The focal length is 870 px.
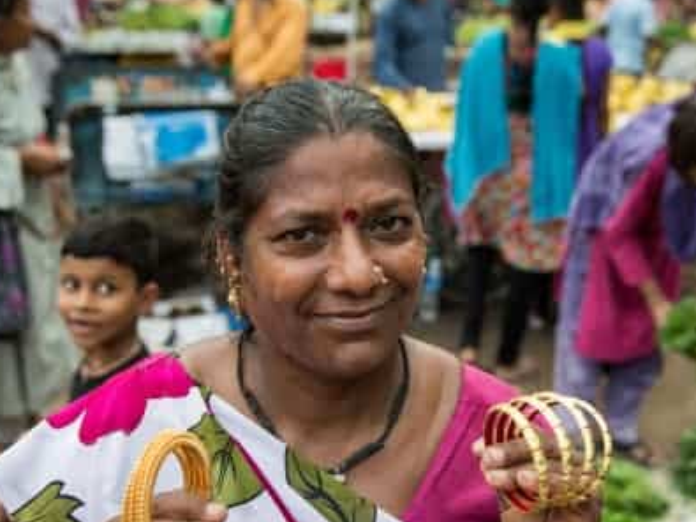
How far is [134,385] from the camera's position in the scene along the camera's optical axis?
1.50 m

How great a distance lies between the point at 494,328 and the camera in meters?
6.05

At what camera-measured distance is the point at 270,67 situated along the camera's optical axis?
6343 mm

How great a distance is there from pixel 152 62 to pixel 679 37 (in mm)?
7007

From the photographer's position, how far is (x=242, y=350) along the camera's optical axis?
1.61 m

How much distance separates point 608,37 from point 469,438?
8915mm

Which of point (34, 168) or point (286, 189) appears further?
point (34, 168)

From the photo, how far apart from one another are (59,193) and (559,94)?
4.47m

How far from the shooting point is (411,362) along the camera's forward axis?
62.0 inches

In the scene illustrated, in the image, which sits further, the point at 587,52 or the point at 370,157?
the point at 587,52

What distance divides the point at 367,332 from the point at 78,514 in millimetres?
573

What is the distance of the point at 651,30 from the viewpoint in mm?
11483

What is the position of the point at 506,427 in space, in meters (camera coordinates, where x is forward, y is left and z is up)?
(1.29, -0.24, -0.25)

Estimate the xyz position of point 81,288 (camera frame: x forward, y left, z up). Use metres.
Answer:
(2.70, 0.82, -0.08)

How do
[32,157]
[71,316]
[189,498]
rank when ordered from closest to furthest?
[189,498] → [71,316] → [32,157]

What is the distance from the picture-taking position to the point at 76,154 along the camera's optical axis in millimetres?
5596

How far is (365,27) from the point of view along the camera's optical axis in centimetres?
1249

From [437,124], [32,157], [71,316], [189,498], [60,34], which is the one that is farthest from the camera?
[60,34]

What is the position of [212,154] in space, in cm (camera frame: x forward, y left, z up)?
(550, 85, 67)

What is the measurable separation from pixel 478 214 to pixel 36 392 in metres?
2.44

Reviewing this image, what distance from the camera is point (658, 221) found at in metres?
3.59

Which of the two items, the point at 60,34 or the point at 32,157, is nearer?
the point at 32,157

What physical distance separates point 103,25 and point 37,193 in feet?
27.1
